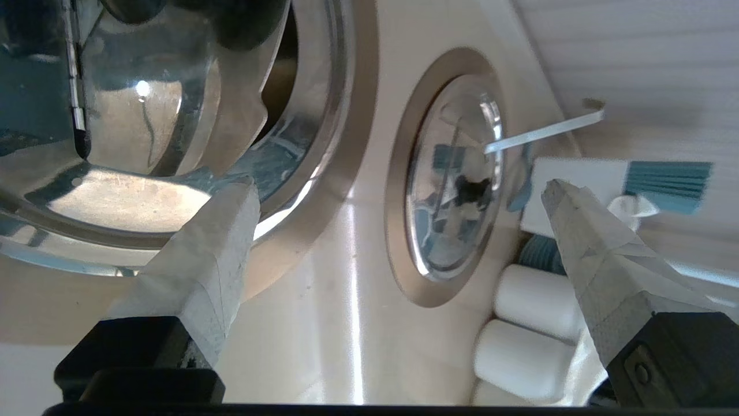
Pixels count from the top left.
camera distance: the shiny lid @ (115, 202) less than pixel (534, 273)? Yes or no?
yes

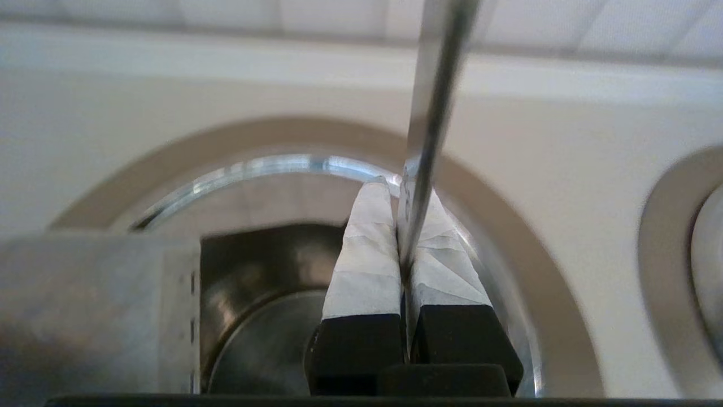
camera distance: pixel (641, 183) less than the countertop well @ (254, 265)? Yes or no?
no

